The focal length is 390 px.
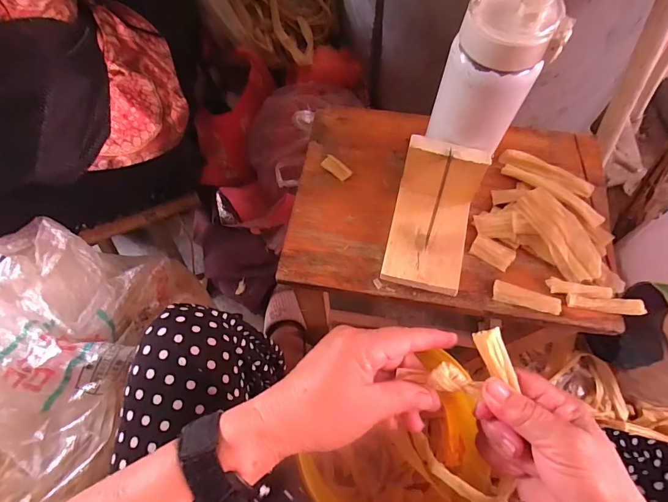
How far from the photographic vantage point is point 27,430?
458 mm

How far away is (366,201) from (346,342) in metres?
0.214

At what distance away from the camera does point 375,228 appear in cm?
42.4

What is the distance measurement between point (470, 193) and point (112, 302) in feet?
1.568

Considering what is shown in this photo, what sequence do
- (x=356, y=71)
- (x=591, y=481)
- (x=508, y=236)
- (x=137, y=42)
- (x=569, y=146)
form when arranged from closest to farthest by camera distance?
1. (x=591, y=481)
2. (x=508, y=236)
3. (x=569, y=146)
4. (x=137, y=42)
5. (x=356, y=71)

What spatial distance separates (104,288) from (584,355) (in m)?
0.767

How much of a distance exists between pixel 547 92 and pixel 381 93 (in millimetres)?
306

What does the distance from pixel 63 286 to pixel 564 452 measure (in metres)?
0.600

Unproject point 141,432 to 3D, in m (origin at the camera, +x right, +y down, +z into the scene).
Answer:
(-0.153, 0.144, 0.314)

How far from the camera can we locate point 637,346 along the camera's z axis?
606mm

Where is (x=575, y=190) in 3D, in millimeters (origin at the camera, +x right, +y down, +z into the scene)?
(263, -66, 429)

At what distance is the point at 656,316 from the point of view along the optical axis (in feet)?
1.742

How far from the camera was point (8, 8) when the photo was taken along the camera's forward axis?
400 millimetres

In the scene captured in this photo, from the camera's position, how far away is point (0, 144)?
0.417m

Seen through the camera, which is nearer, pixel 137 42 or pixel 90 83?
pixel 90 83

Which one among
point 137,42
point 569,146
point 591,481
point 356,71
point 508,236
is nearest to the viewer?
point 591,481

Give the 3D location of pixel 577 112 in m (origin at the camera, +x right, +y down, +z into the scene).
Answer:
(0.359, -0.203, 0.580)

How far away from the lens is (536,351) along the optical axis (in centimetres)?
69.7

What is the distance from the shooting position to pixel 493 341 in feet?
0.873

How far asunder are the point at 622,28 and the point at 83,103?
0.636m

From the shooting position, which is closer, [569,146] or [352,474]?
[569,146]

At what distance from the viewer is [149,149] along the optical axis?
54.8cm

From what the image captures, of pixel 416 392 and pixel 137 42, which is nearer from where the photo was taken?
pixel 416 392
